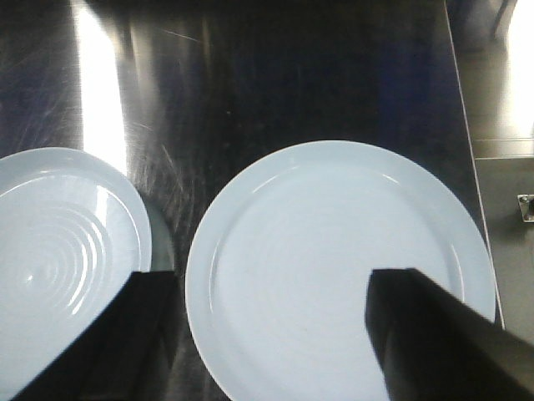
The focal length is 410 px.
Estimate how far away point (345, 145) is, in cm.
29.2
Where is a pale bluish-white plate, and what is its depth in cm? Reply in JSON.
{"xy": [289, 242], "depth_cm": 28.0}
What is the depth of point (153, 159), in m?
0.329
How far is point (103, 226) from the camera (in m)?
0.308
